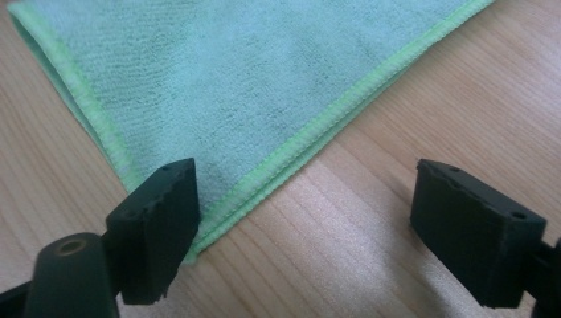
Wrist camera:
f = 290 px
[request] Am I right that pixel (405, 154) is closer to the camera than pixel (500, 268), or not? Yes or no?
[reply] no
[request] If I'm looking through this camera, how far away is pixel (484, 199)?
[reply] 6.4 cm
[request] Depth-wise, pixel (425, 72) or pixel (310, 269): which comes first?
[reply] pixel (310, 269)
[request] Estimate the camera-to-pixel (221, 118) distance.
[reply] 10.2 cm
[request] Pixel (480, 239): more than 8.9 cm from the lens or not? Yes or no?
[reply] no
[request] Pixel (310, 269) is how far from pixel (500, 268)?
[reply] 5.3 cm
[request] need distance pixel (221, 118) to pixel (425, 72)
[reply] 9.4 cm
